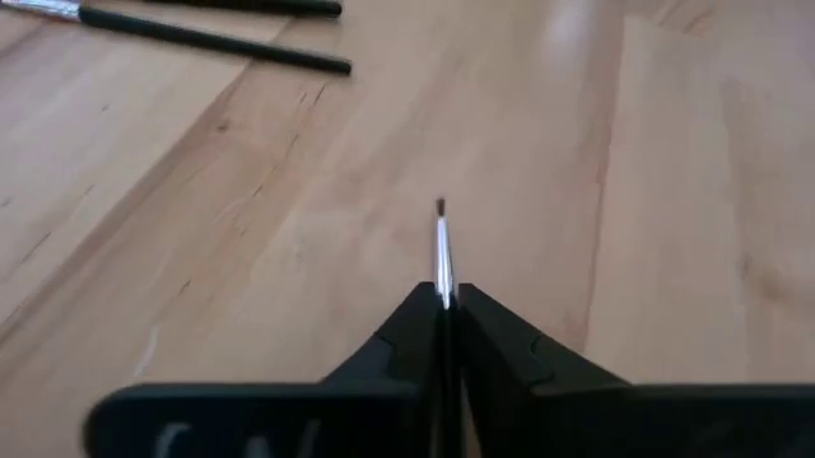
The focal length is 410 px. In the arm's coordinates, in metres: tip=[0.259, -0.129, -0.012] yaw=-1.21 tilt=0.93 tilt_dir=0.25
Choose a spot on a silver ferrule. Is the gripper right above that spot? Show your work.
Silver ferrule: pixel (443, 283)
Going straight down, the gripper lands at: (448, 305)
Offset right in the picture ≈ -0.001 m
Offset up in the picture ≈ 0.006 m
Picture right, in the arm's axes = (cos(yaw), sin(yaw)) = (cos(-1.21), sin(-1.21)) = (0.353, -0.936)
Picture up, in the arm's axes = (-sin(yaw), cos(yaw)) = (0.936, 0.353)
Move = offset right × picture right + offset up × picture up = -0.001 × (0.353, -0.936) + 0.006 × (0.936, 0.353) = (0.005, 0.003) m
New position = tip + move = (0.259, -0.129) + (0.005, 0.003) = (0.264, -0.126) m
Length of the move = √(0.005² + 0.003²) = 0.006 m
Lined up (within 0.02 m)? 0.006 < 0.02, so yes
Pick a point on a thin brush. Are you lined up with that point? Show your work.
Thin brush: pixel (443, 248)
Going straight down, the gripper lands at: (448, 305)
Offset right in the picture ≈ -0.001 m
Offset up in the picture ≈ 0.017 m
Picture right, in the arm's axes = (cos(yaw), sin(yaw)) = (cos(-1.21), sin(-1.21)) = (0.353, -0.936)
Picture up, in the arm's axes = (-sin(yaw), cos(yaw)) = (0.936, 0.353)
Move = offset right × picture right + offset up × picture up = -0.001 × (0.353, -0.936) + 0.017 × (0.936, 0.353) = (0.016, 0.007) m
New position = tip + move = (0.259, -0.129) + (0.016, 0.007) = (0.275, -0.122) m
Length of the move = √(0.016² + 0.007²) = 0.017 m
Lined up (within 0.02 m)? 0.017 < 0.02, so yes
